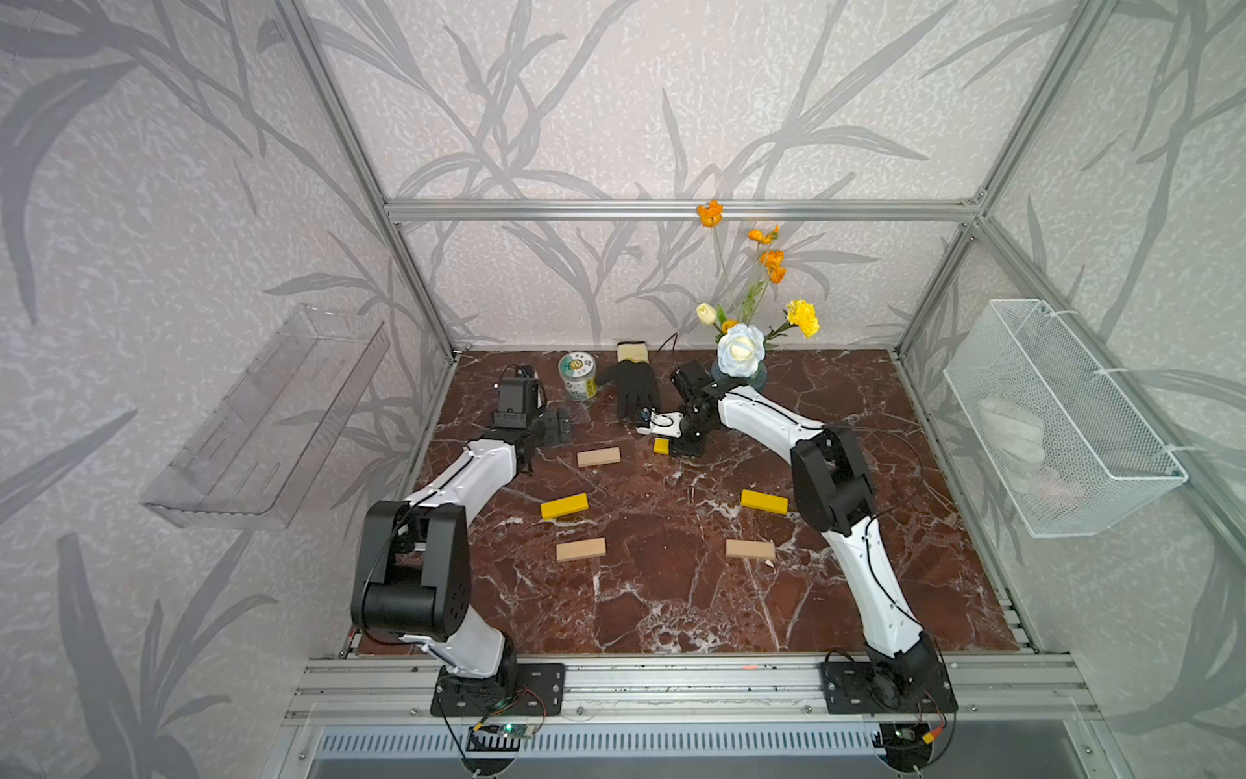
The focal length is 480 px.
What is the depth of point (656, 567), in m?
0.882
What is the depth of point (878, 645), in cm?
66.2
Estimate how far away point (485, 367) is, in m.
1.200
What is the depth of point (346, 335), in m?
0.893
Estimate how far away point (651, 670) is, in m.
0.782
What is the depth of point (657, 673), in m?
0.777
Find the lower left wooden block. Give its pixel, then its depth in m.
(592, 547), 0.892 m
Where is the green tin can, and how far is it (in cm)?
(577, 369), 108.5 cm
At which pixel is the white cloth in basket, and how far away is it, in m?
(1017, 437), 0.774 m
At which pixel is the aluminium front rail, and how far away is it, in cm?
(325, 691), 76.7 cm
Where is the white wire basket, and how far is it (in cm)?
(1043, 422), 78.5 cm
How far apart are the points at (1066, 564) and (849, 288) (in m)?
0.675
